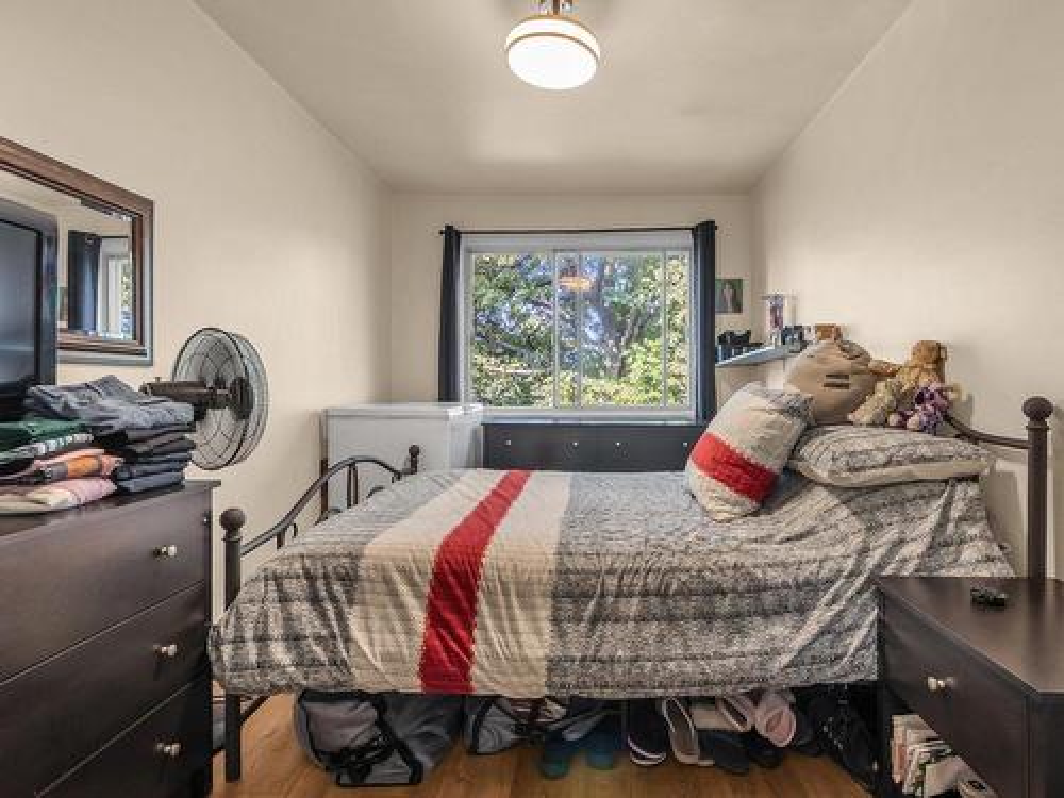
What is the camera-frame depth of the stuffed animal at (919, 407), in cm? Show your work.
Opposite edges: (887, 417), (950, 416)
Real span across the view ≈ 19.2 cm
Apparent span = √((950 − 887)² + (417 − 416)²) = 63 px
Focal length ≈ 580 px
Distance from the camera = focal length × real span ÷ apparent span = 580 × 19.2 ÷ 63 = 176.8 cm
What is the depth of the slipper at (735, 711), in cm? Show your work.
Opposite edges: (716, 707), (755, 707)
Real span across the view ≈ 10.9 cm
Apparent span = 755 − 716 = 39 px
Distance from the camera = focal length × real span ÷ apparent span = 580 × 10.9 ÷ 39 = 162.1 cm
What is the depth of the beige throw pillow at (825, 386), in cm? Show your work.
Opposite edges: (810, 410), (870, 356)
Real span across the view ≈ 27.4 cm
Apparent span = √((870 − 810)² + (410 − 356)²) = 81 px
Distance from the camera = focal length × real span ÷ apparent span = 580 × 27.4 ÷ 81 = 196.2 cm
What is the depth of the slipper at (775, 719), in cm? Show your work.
Opposite edges: (775, 690), (775, 747)
Real span across the view ≈ 16.0 cm
Apparent span = 747 − 690 = 57 px
Distance from the camera = focal length × real span ÷ apparent span = 580 × 16.0 ÷ 57 = 162.8 cm
